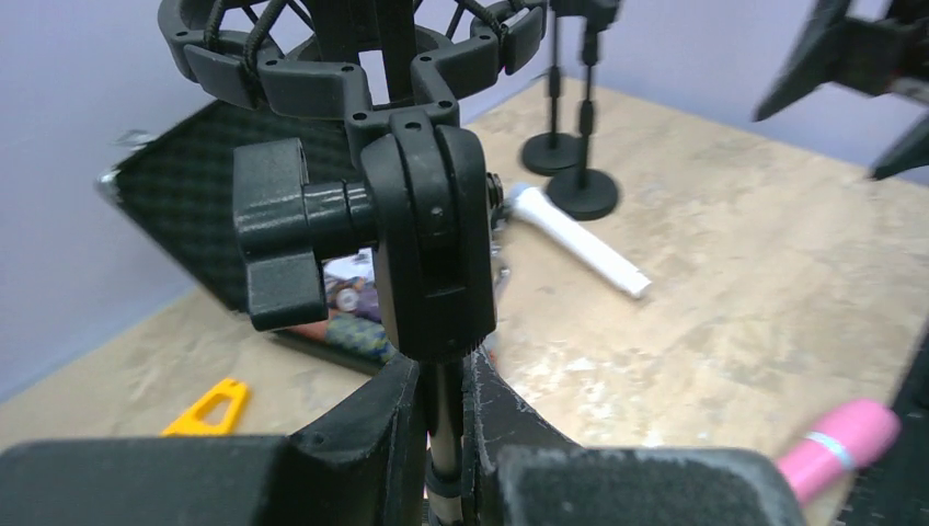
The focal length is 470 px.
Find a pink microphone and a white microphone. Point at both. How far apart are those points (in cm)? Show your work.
Pink microphone: at (852, 433), depth ≈ 38.5 cm
White microphone: at (534, 208), depth ≈ 63.0 cm
Offset across the image ≈ 31.7 cm
Depth offset = 63.0 - 38.5 = 24.5 cm
Distance = √(offset across the image² + depth offset²) = √(31.7² + 24.5²) = 40.1 cm
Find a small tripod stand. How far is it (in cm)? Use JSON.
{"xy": [582, 191], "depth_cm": 67.7}
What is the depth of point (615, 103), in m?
0.87
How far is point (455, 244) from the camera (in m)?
0.09
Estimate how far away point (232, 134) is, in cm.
54.3
